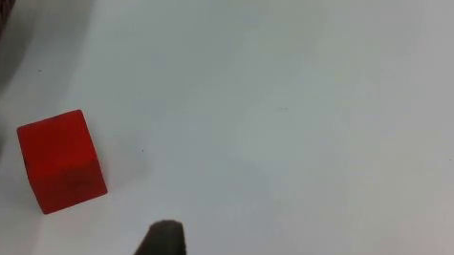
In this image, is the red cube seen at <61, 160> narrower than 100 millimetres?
Yes.
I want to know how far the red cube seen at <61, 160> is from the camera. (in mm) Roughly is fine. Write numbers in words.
Four hundred one millimetres.
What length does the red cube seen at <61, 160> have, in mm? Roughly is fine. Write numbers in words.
Sixty-seven millimetres.
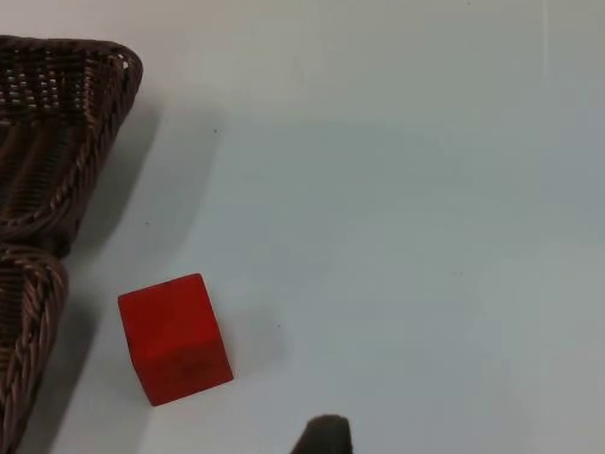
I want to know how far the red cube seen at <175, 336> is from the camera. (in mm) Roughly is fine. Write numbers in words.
Three hundred ninety-eight millimetres.
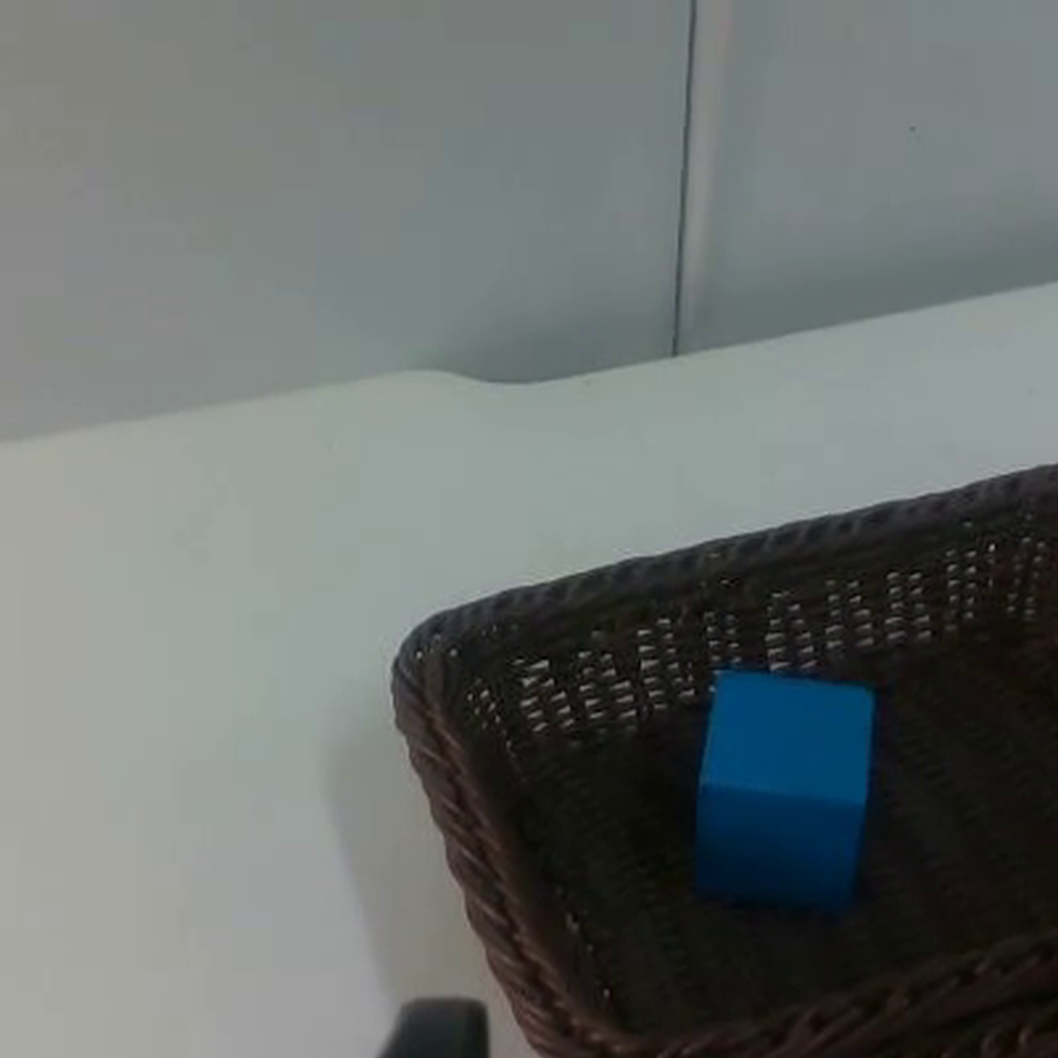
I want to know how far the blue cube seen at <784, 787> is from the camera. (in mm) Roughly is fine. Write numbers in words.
Four hundred seventy-two millimetres.
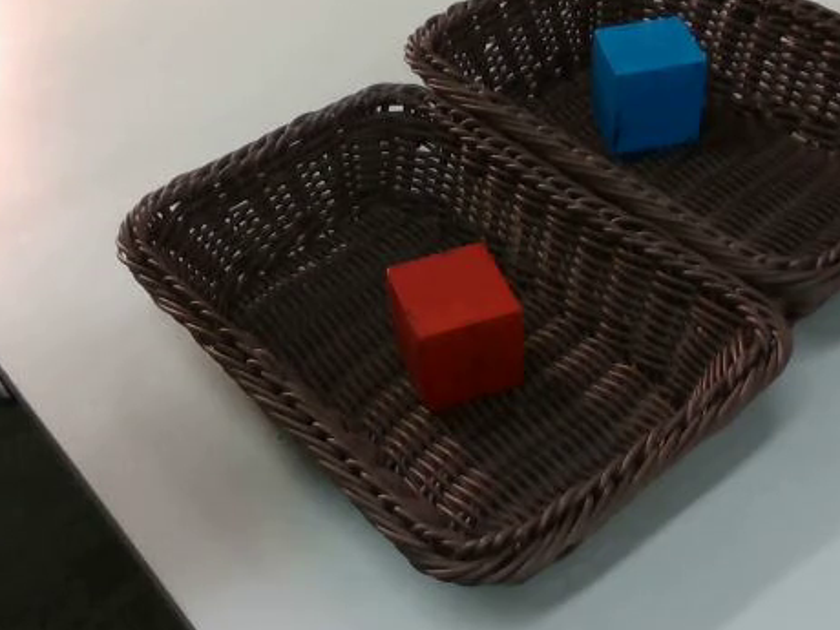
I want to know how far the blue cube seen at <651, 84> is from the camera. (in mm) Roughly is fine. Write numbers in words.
Five hundred ninety millimetres.
